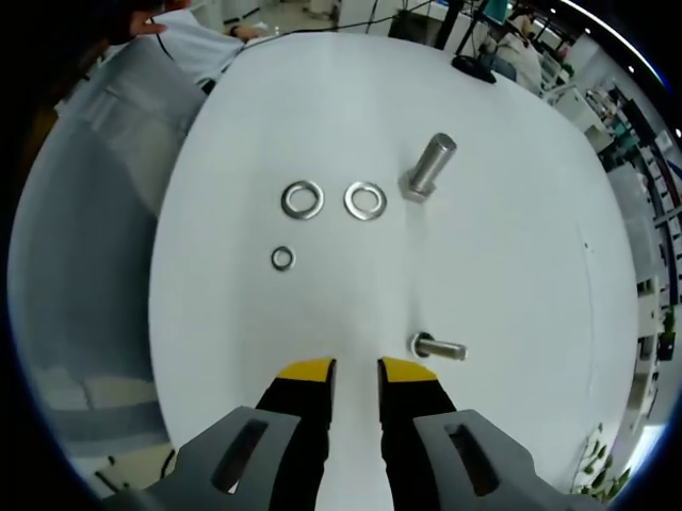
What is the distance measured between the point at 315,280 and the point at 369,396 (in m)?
0.097

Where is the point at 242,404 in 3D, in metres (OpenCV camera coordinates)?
(-0.082, 0.110, 0.133)

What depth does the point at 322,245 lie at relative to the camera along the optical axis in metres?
0.170

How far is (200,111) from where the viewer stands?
0.653 feet

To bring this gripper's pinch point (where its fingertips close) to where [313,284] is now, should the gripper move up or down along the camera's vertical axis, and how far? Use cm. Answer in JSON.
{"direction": "up", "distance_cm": 4.4}

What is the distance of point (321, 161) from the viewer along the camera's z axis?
0.620 ft

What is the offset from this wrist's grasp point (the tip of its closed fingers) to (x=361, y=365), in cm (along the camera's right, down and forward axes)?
(0.5, 1.5, 2.6)

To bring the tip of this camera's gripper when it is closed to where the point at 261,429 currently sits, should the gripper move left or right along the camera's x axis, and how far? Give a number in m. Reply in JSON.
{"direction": "left", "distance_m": 0.032}

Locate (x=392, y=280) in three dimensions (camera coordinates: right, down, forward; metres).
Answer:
(0.033, 0.016, 0.169)

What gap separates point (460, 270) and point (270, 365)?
17.1 cm

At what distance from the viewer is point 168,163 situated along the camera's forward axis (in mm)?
188

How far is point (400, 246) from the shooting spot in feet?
0.580

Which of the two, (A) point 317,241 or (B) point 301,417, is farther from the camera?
(A) point 317,241

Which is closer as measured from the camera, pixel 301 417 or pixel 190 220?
pixel 301 417

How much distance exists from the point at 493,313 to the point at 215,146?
0.320m

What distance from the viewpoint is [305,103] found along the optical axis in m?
0.209

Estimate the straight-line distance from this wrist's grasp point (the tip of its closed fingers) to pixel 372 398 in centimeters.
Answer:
4.8

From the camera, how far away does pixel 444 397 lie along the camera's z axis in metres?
0.072

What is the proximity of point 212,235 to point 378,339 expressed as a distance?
0.156 m

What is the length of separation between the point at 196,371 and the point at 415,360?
6.86 inches

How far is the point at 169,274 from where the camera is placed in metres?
0.150

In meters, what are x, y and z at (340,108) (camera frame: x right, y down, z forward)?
(-0.010, -0.170, 0.211)

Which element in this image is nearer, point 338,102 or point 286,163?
point 286,163

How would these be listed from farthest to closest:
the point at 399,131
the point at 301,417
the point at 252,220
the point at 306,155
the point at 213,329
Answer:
the point at 399,131 > the point at 306,155 > the point at 252,220 > the point at 213,329 > the point at 301,417

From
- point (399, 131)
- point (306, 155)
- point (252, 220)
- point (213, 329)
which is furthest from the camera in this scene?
point (399, 131)

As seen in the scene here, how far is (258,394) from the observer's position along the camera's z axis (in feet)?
0.450

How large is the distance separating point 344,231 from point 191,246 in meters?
0.132
